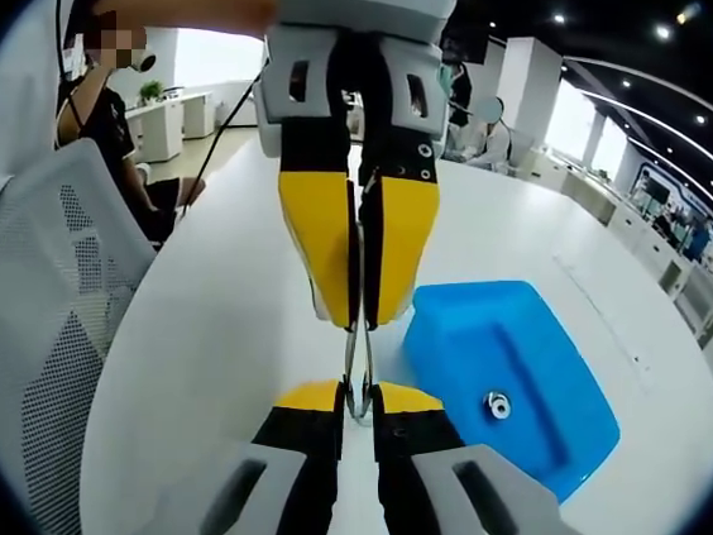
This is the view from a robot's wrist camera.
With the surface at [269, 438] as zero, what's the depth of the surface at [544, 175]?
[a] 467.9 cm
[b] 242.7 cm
b
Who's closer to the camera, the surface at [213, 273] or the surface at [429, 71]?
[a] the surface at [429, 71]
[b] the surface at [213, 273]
a
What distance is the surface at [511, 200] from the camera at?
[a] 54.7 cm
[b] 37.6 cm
a
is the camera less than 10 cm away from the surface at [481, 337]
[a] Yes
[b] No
b
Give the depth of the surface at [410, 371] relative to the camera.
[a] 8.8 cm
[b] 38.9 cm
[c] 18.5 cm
c
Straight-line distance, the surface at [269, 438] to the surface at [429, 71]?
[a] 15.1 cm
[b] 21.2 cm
a
